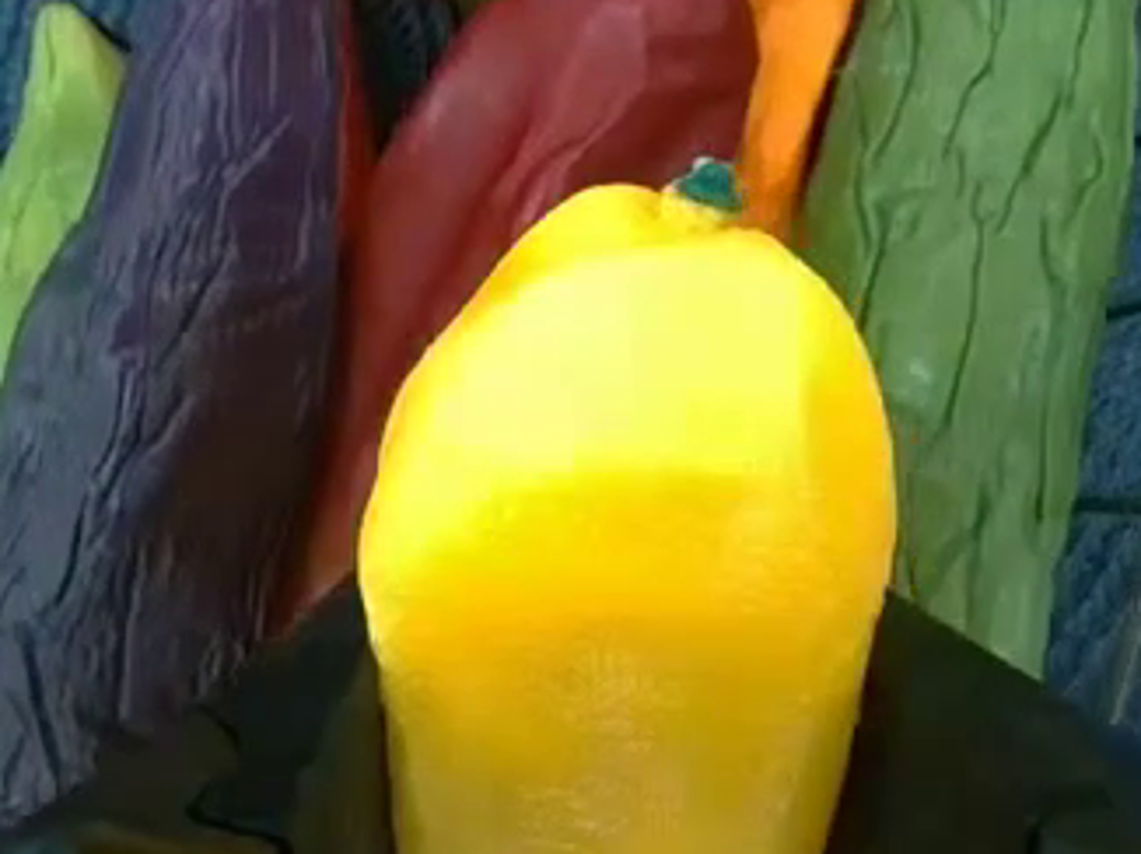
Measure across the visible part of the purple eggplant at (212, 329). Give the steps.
Real size ~ 3.4 cm
Opposite edges: (48, 277), (332, 367)
Size in the image = sqrt((332 - 48)**2 + (367 - 277)**2) = 298 px
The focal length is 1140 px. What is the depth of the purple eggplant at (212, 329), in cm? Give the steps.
Distance = focal length * real size / size in the image = 1140 * 3.4 / 298 = 13.0 cm
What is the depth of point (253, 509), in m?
0.132
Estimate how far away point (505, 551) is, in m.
0.078
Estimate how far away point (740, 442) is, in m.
0.076
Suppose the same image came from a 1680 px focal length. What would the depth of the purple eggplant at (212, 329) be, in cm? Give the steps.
Distance = focal length * real size / size in the image = 1680 * 3.4 / 298 = 19.2 cm
